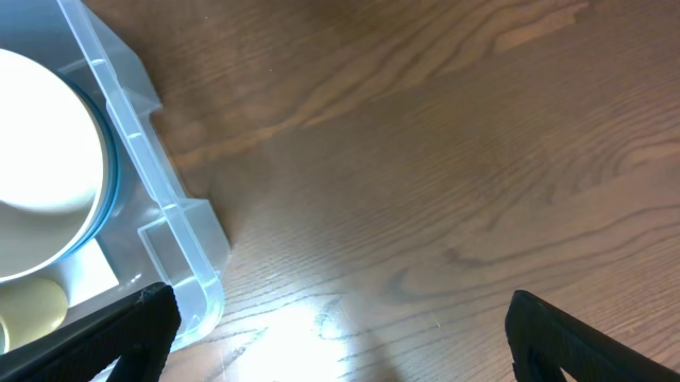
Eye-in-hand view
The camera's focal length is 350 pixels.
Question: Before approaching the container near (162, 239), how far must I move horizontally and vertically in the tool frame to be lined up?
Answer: 177 mm to the left, 117 mm down

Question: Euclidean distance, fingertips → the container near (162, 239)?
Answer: ~305 mm

